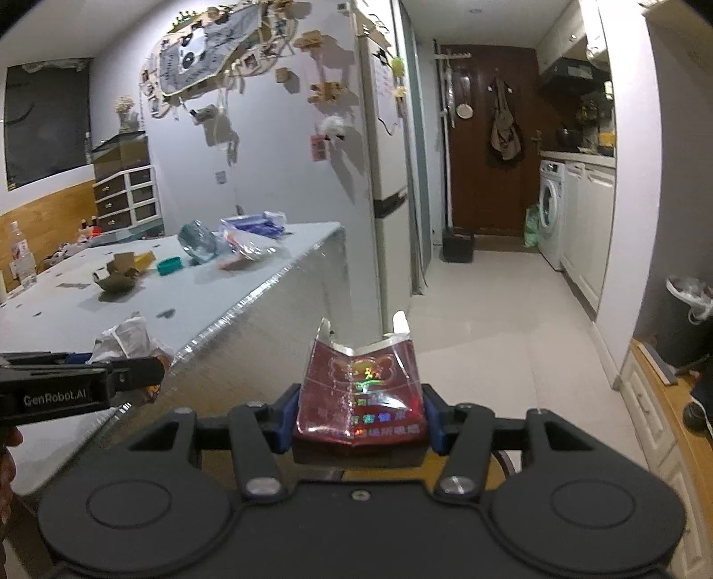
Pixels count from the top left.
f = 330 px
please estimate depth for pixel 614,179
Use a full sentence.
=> In this image, the depth of pixel 614,179 is roughly 1.123 m.
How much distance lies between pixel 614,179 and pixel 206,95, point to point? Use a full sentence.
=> The distance of pixel 614,179 from pixel 206,95 is about 1.879 m.
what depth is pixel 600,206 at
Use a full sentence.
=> Along the camera's viewing axis, pixel 600,206 is 1.342 m out.
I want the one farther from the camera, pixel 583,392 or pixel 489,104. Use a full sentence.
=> Between pixel 583,392 and pixel 489,104, the one lying at greater depth is pixel 489,104.
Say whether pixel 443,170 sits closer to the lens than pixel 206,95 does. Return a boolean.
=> false
